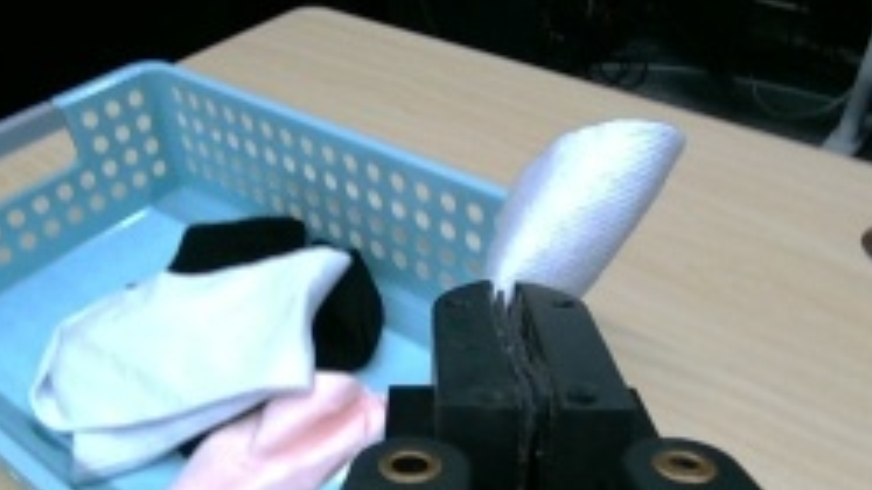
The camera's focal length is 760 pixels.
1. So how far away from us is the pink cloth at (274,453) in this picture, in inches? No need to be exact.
12 inches
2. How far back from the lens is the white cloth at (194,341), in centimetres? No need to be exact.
33 centimetres
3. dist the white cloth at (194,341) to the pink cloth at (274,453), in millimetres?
64 millimetres
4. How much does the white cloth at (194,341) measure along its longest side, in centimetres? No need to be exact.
14 centimetres
